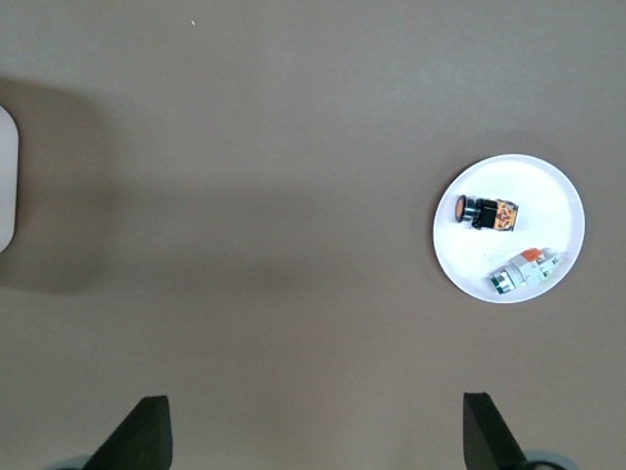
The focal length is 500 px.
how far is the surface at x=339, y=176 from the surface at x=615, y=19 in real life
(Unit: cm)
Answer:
Approx. 36.8 cm
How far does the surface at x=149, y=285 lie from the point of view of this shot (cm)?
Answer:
Approx. 65.4 cm
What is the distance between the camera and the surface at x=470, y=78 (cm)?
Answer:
Approx. 56.8 cm
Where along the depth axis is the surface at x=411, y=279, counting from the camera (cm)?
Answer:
Approx. 62.6 cm
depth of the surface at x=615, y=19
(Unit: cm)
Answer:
Approx. 53.9 cm
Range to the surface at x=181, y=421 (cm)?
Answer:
Approx. 69.4 cm
